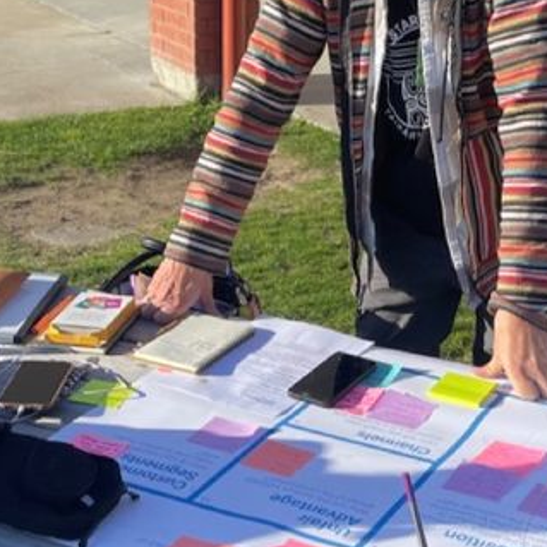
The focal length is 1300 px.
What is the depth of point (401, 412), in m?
2.420
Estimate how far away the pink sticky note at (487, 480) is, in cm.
216.4
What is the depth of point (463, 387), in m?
2.477
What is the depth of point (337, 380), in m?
2.520
